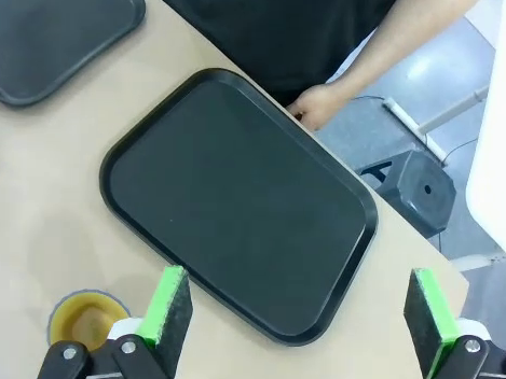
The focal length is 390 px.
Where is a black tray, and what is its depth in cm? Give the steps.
Pixel: (215, 179)
Edges: (145, 118), (346, 289)
Size in pixels = √((346 − 145)² + (289 − 118)²) = 264 px
True size ≈ 34.6 cm
Depth = focal length × true size ÷ size in pixels = 390 × 34.6 ÷ 264 = 51.1 cm
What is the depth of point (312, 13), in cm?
50.8
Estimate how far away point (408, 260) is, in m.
0.600
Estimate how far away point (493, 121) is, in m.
0.888
